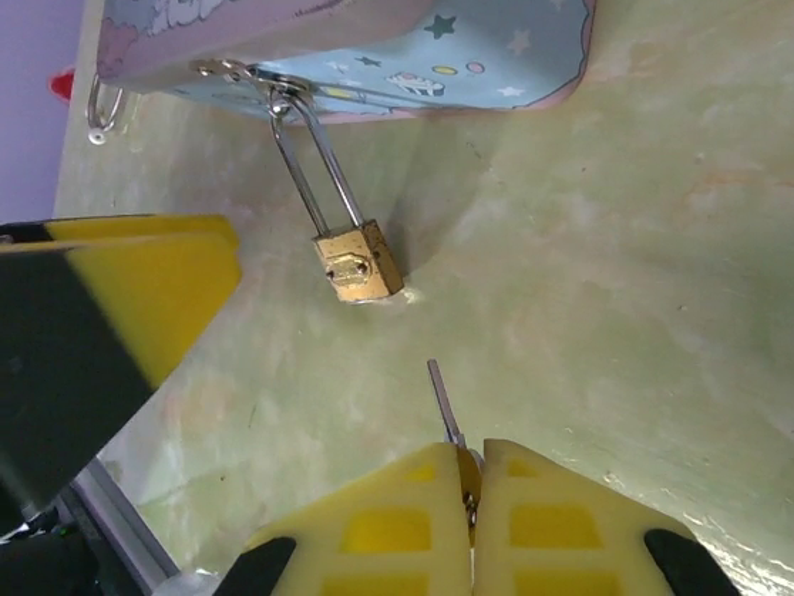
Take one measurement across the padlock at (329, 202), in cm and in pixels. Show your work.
True size: about 7.4 cm
Edges: (278, 88), (374, 299)
Size in the image = sqrt((374 - 278)^2 + (299 - 88)^2) = 232 px
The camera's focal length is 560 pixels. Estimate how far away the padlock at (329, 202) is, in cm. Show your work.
Depth = focal length * true size / size in the image = 560 * 7.4 / 232 = 17.9 cm
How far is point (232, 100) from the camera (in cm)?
21.0
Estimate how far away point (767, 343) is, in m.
0.12
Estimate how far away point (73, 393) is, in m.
0.12
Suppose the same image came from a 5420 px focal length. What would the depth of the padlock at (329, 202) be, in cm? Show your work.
Depth = focal length * true size / size in the image = 5420 * 7.4 / 232 = 172.9 cm
